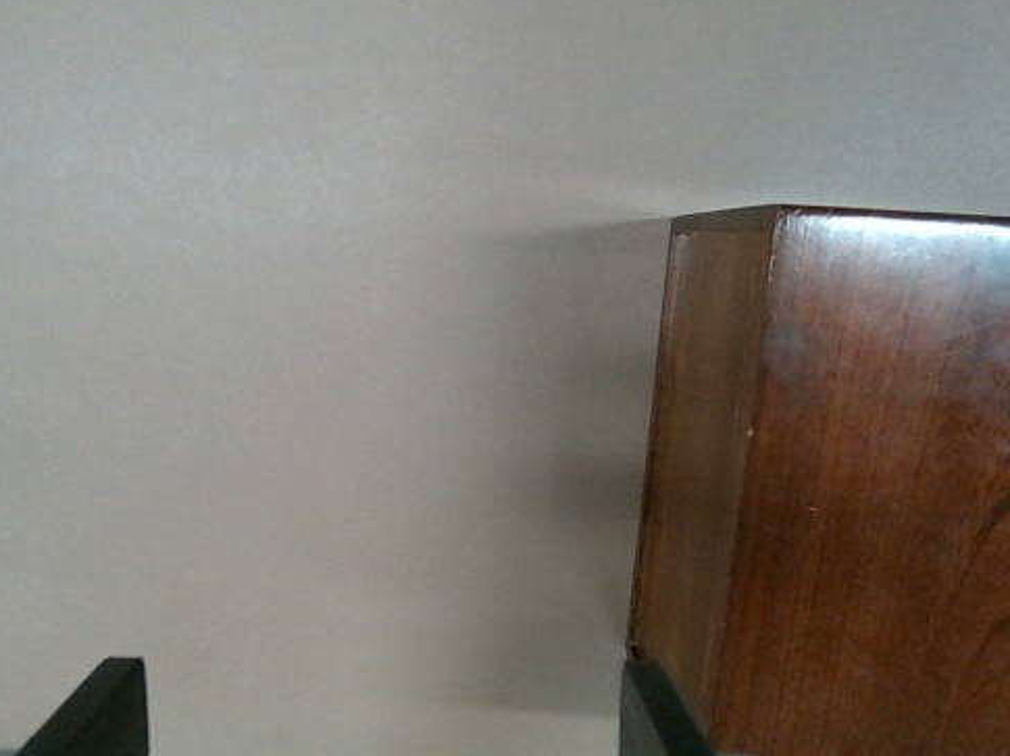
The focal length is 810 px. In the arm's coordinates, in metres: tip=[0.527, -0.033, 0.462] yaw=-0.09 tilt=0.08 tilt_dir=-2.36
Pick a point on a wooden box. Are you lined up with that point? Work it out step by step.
Wooden box: pixel (865, 575)
Going straight down, the gripper lands at: (450, 390)
Offset right in the picture ≈ 0.221 m
Offset up in the picture ≈ -0.073 m
Picture right, in the arm's axes = (cos(yaw), sin(yaw)) = (cos(-0.09), sin(-0.09)) = (0.996, -0.090)
Picture up, in the arm's axes = (-sin(yaw), cos(yaw)) = (0.090, 0.996)
Move = offset right × picture right + offset up × picture up = 0.221 × (0.996, -0.090) + (-0.073) × (0.090, 0.996) = (0.214, -0.093) m
New position = tip + move = (0.527, -0.033) + (0.214, -0.093) = (0.741, -0.126) m
Distance to move = √(0.214² + (-0.093)²) = 0.233 m
Lined up (within 0.02 m)? 0.233 ≥ 0.02, so no
